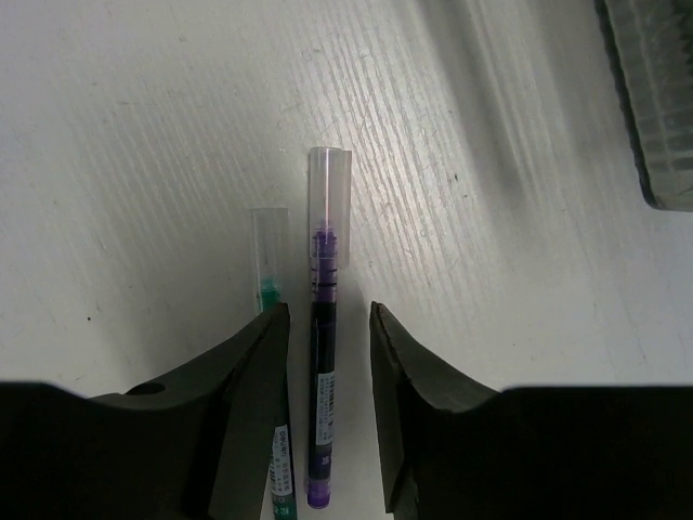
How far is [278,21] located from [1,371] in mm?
167

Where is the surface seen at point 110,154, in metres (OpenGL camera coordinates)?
(-0.085, 0.040, -0.151)

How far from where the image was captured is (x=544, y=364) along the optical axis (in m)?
0.176

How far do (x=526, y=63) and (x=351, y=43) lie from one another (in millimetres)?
66

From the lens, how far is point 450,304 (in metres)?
0.169

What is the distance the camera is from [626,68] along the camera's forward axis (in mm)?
159

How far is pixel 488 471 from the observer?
0.040 metres

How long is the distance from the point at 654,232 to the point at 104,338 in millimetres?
222

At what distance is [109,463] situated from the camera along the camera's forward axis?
0.044m

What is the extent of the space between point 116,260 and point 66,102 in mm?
58

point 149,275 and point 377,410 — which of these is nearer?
point 377,410

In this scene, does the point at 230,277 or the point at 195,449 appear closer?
the point at 195,449

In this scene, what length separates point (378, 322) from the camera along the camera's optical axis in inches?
4.95

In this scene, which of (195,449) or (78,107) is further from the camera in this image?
(78,107)

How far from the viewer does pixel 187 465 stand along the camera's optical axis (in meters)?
0.059

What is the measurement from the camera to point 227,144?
0.505 feet

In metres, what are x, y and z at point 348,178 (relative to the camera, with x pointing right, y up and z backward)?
(0.000, 0.033, -0.159)

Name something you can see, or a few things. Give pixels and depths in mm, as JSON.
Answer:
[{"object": "thin purple pen", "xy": [325, 368], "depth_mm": 163}, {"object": "thin green pen", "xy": [269, 284], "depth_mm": 162}]
